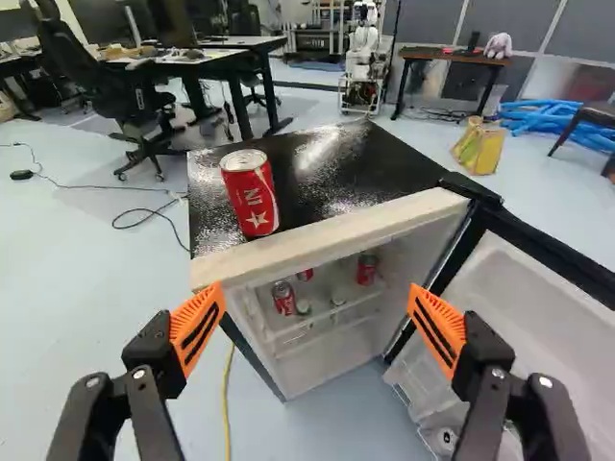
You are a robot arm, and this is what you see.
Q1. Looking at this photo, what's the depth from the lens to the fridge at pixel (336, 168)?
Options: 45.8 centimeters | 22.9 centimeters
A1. 45.8 centimeters

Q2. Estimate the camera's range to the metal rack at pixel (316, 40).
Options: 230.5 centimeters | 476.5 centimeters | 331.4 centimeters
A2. 476.5 centimeters

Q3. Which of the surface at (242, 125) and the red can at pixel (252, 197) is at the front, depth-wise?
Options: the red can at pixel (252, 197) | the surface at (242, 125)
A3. the red can at pixel (252, 197)

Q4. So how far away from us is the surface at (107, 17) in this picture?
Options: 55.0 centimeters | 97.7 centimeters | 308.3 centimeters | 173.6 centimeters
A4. 173.6 centimeters

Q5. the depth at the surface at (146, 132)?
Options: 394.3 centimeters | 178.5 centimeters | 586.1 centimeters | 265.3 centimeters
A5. 178.5 centimeters

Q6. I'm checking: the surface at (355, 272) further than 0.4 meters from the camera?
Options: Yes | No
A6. Yes

